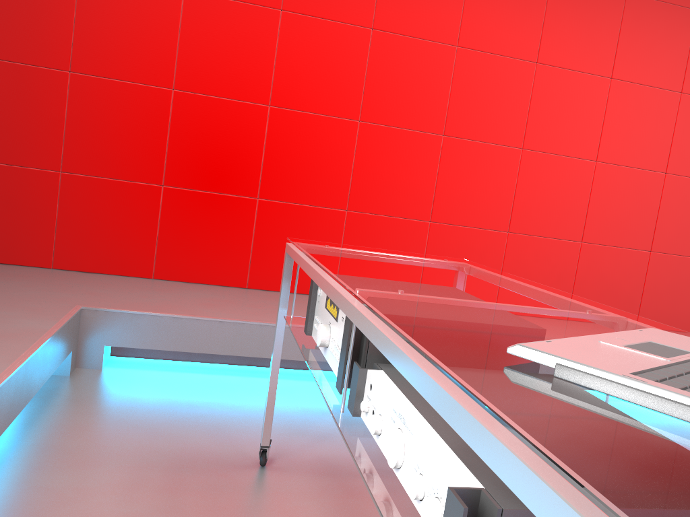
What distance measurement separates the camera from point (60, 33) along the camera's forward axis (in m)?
2.95

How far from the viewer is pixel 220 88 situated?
3135 mm

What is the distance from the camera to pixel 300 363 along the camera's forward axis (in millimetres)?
2799

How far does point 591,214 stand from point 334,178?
1.63 metres

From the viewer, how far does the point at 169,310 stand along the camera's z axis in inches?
99.4

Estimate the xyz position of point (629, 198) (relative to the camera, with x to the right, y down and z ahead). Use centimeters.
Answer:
(178, -38, 373)

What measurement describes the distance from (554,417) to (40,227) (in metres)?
3.13

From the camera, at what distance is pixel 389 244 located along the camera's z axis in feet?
11.3

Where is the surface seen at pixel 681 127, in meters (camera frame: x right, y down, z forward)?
(2.11, -0.82, 3.74)

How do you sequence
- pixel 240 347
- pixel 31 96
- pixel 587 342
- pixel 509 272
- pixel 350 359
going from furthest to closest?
pixel 509 272 > pixel 31 96 > pixel 240 347 > pixel 350 359 > pixel 587 342

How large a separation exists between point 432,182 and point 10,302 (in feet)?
7.25

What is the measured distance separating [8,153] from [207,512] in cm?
230

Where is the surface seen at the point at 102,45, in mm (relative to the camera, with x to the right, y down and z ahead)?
(-1216, -1067, 2990)

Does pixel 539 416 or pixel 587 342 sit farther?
pixel 587 342

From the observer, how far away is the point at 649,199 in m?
3.76

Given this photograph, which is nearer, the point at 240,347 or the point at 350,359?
the point at 350,359

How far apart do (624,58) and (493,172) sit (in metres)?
1.07

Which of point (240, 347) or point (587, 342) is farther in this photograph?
point (240, 347)

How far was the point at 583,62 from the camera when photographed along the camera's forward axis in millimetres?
3542

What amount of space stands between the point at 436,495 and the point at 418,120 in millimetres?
2964

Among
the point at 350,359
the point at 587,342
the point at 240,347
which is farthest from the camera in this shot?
the point at 240,347

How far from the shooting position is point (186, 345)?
8.13ft

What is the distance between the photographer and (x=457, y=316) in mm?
801
